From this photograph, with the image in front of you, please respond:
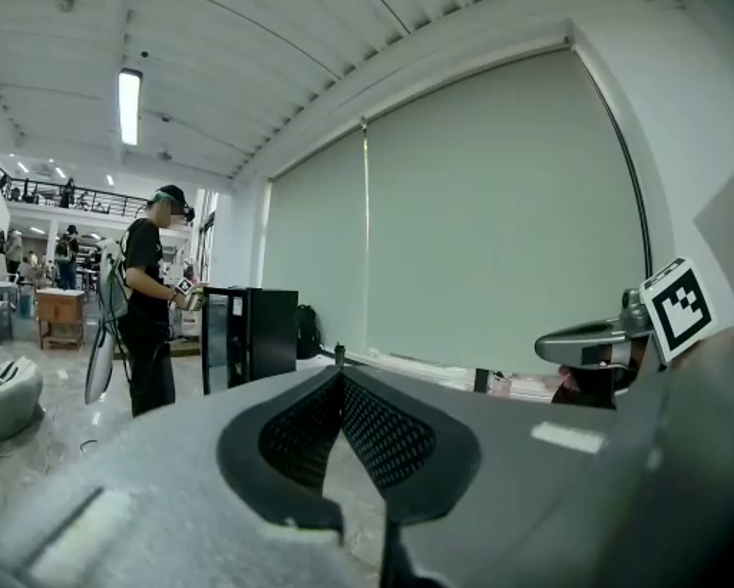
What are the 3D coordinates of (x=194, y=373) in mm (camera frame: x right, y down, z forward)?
(-1889, 973, 1959)

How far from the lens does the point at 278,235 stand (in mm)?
2460

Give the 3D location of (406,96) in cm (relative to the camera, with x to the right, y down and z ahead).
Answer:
(37.0, -153.4, 130.5)

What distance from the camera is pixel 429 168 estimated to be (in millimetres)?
1317

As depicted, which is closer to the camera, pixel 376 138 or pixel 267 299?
pixel 267 299

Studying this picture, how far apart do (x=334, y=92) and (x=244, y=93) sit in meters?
0.909

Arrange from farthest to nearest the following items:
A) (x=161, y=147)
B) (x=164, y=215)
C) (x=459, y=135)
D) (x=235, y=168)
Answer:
1. (x=235, y=168)
2. (x=161, y=147)
3. (x=459, y=135)
4. (x=164, y=215)

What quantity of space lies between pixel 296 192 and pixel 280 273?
98.5cm

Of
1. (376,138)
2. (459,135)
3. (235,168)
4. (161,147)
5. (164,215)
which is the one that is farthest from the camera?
(235,168)

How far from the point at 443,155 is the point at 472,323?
3.540ft

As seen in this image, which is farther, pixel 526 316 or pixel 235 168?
pixel 235 168

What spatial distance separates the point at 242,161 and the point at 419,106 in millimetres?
2690

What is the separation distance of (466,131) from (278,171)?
2.359m

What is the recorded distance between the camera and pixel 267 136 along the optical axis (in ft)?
6.858

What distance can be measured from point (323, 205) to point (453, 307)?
1.493 m

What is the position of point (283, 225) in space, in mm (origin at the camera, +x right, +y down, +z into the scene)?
(-1016, -822, 2414)

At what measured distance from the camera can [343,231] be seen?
1811mm

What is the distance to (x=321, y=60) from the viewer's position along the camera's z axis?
114.0 cm

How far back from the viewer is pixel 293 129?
186.6 cm

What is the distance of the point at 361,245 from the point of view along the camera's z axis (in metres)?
1.696

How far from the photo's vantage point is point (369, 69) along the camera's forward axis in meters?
1.206

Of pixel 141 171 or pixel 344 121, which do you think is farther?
pixel 141 171

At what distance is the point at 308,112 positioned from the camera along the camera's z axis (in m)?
1.679
